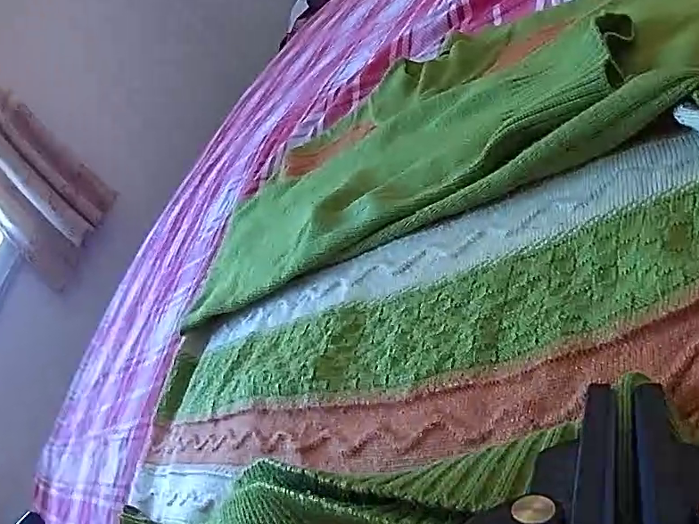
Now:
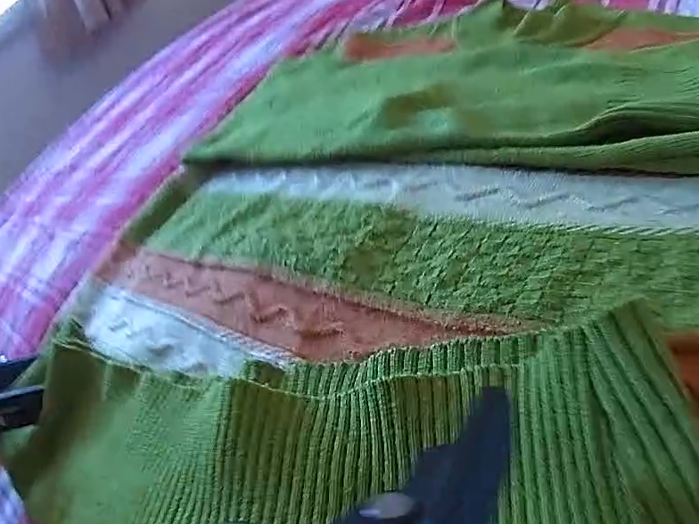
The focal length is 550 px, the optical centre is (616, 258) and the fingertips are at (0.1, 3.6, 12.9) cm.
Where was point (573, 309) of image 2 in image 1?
[505, 342]
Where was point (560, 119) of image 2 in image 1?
[463, 159]
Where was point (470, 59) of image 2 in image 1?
[384, 134]
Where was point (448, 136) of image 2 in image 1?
[371, 220]
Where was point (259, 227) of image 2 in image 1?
[248, 368]
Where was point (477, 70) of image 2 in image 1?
[391, 142]
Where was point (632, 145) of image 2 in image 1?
[524, 156]
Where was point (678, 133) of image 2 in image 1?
[561, 125]
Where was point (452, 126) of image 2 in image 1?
[373, 209]
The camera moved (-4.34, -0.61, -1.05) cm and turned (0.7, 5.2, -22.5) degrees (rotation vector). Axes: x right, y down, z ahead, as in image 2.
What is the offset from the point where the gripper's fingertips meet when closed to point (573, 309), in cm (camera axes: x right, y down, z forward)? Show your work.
Same point in image 1: (505, 342)
Lens distortion: small
Without the rotation = (505, 342) rotated by (-0.7, -5.2, 22.5) degrees = (427, 291)
Parallax in x = 427 - 573 = -146 px
Pixels from centre = 427 - 616 = -189 px
Depth = (focal length * move right - pixels from centre * move ahead) / parallax = (550 * (-4.34) - (-189) * (-1.05)) / (-146) = (-2387 - 198.45) / (-146) = -2585.45 / (-146) = 17.7 cm
Right of the camera = (x - centre x) * depth / focal length = (573 - 616) * 17.7 / 550 = -1.4 cm
Down from the camera = (y - centre y) * depth / focal length = (309 - 258) * 17.7 / 550 = 1.6 cm
From the fingertips = (right, down, depth) - fingertips = (-1.4, 1.6, 17.7) - (0.1, 3.6, 12.9) = (-1.5, -2.0, 4.8) cm
Between the fingers? no
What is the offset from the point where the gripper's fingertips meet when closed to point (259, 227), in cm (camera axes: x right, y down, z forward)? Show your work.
Same point in image 1: (248, 368)
Lens distortion: too large to triangulate
Estimated depth: about 22.6 cm
Right of the camera: about -17.3 cm
Down from the camera: about -1.5 cm
From the fingertips = (right, down, depth) - fingertips = (-17.3, -1.5, 22.6) - (0.1, 3.6, 12.9) = (-17.4, -5.1, 9.7) cm
Between the fingers? no
